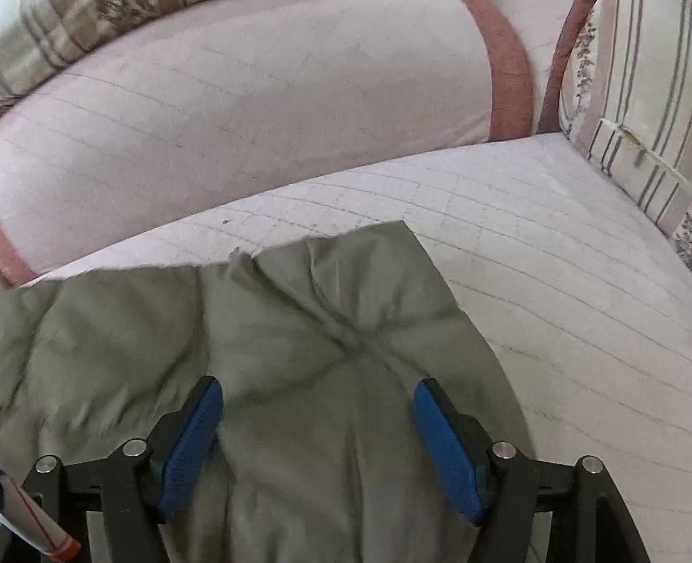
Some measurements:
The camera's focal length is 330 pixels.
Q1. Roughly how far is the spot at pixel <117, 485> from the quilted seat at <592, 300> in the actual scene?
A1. That's roughly 300 millimetres.

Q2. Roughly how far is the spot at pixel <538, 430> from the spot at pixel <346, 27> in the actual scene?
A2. That's roughly 369 millimetres.

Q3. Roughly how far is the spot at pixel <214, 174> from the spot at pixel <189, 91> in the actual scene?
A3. That's roughly 89 millimetres.

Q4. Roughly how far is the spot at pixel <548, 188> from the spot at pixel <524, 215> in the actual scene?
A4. That's roughly 69 millimetres.

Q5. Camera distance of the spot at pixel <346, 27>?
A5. Somewhere near 257 millimetres.

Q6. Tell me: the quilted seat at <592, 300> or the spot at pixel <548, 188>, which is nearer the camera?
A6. The quilted seat at <592, 300>, by the look of it.

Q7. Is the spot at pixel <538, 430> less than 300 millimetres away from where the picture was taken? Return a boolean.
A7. true

